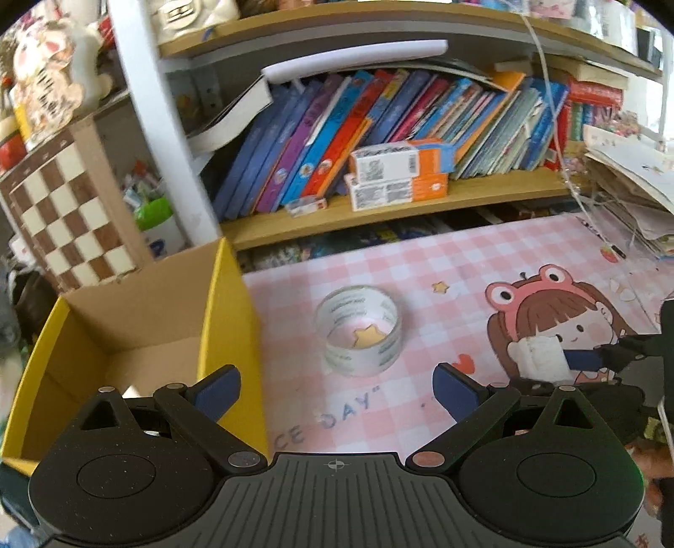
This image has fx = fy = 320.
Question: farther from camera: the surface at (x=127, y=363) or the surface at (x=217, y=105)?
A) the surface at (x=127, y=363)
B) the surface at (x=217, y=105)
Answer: B)

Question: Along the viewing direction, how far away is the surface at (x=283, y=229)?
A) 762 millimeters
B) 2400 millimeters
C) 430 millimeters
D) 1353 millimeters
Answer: C)

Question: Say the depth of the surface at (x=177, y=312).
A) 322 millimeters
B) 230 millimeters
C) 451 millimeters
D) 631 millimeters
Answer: A)

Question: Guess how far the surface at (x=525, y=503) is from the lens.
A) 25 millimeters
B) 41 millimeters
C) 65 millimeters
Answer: B)

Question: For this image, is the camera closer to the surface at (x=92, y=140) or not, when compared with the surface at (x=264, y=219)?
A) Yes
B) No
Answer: A)

